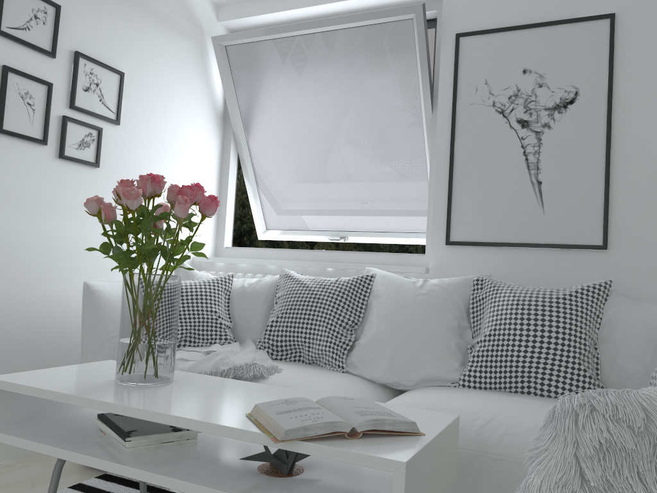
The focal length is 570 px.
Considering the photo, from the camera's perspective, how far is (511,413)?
1770 mm

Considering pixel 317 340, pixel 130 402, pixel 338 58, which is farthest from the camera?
pixel 338 58

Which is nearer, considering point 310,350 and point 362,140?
point 310,350

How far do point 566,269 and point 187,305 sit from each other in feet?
5.69

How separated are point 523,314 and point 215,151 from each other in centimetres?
220

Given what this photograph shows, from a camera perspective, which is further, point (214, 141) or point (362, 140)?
point (214, 141)

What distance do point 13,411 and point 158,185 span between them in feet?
2.53

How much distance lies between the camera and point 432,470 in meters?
1.21

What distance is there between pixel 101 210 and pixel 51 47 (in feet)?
4.21

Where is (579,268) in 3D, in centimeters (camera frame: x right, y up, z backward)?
(113, -10, -256)

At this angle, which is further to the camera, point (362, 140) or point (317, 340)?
point (362, 140)

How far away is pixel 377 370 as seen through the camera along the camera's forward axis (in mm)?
2288

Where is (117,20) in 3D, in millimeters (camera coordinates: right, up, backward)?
(-1048, 1118, -2820)

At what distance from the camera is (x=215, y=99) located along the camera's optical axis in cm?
355

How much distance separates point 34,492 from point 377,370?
52.9 inches

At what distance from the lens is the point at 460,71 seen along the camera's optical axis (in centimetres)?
286

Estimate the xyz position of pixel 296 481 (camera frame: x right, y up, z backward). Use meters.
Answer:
(-0.07, -0.53, -1.30)

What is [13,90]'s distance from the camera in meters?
2.33

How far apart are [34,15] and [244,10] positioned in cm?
137

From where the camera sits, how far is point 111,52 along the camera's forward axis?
110 inches

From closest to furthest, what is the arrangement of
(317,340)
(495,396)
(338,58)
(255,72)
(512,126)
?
(495,396) < (317,340) < (512,126) < (338,58) < (255,72)

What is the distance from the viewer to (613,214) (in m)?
2.52

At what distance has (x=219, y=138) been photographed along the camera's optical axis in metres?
3.60
